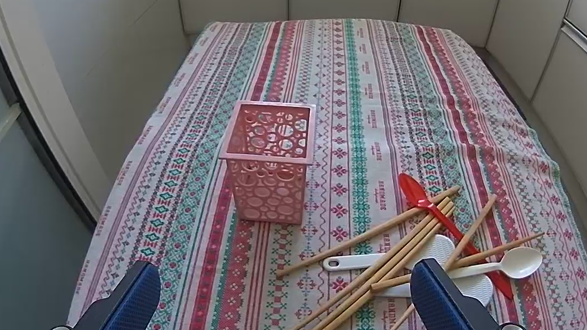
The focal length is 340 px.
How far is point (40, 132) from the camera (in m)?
0.34
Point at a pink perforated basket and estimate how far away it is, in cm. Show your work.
Pixel: (271, 139)
Endpoints: (260, 220), (271, 102)
Span in the image = √((271 - 260)² + (220 - 102)²) = 119 px
Physical span ≈ 11.7 cm
Distance = focal length × physical span / span in the image = 340 × 11.7 / 119 = 33.4 cm
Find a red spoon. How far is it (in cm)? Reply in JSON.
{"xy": [415, 194], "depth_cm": 35.7}
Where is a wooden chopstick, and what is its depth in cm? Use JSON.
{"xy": [507, 246], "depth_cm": 31.0}
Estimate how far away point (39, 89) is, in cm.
32.6
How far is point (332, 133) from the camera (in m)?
0.45
